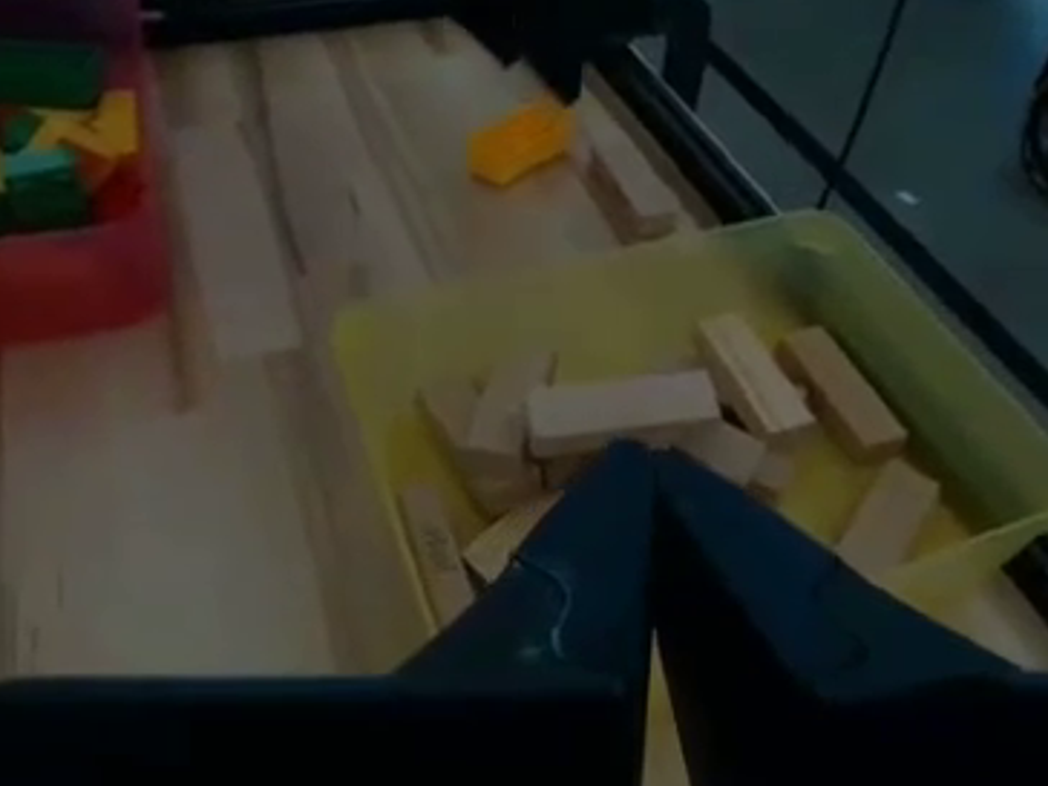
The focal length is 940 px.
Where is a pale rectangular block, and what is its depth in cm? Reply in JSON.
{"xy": [862, 421], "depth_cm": 43.0}
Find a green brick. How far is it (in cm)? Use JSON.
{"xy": [18, 70], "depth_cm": 50.9}
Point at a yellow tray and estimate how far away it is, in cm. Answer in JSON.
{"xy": [793, 269], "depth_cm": 47.8}
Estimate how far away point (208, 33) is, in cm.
64.7
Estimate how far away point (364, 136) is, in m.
0.585
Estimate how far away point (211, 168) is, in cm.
54.6
